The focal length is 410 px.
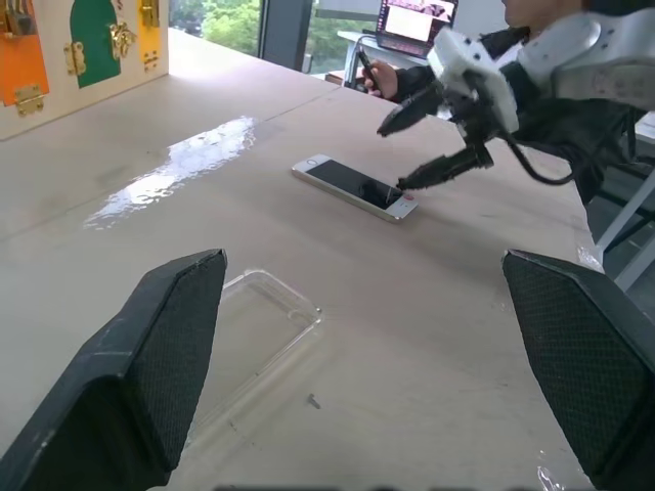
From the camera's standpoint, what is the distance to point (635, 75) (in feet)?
0.88

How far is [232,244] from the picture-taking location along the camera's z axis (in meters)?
0.28

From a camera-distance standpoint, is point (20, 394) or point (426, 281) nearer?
point (20, 394)

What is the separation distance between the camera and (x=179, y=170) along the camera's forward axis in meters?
0.35

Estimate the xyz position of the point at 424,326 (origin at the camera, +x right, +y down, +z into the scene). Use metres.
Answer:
(0.059, 0.051, 0.251)

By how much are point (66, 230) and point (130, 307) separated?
0.23 metres

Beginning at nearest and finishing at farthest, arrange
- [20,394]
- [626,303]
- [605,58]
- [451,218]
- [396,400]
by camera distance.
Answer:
[626,303] → [20,394] → [396,400] → [605,58] → [451,218]

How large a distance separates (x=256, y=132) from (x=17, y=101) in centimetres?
21.0

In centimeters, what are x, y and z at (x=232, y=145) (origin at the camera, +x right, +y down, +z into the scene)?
(-9.6, -10.0, 40.1)

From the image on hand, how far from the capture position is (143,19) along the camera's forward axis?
44.6cm

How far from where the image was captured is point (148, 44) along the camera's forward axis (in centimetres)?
47.0

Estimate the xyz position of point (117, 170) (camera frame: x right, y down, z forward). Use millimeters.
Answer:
(-175, -62, 329)

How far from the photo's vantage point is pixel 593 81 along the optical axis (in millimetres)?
284

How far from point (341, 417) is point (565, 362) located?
13.8 centimetres

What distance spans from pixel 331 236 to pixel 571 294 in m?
0.24

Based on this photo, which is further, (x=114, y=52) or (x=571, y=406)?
(x=114, y=52)

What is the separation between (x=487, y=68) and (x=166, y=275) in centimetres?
26.9

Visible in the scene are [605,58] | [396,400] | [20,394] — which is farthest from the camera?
[605,58]

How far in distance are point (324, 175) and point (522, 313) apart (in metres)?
0.30

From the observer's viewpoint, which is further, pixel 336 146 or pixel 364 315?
pixel 336 146

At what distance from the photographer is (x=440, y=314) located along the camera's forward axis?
0.26 meters

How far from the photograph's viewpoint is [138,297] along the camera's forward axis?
0.07 m

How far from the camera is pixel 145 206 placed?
296 millimetres
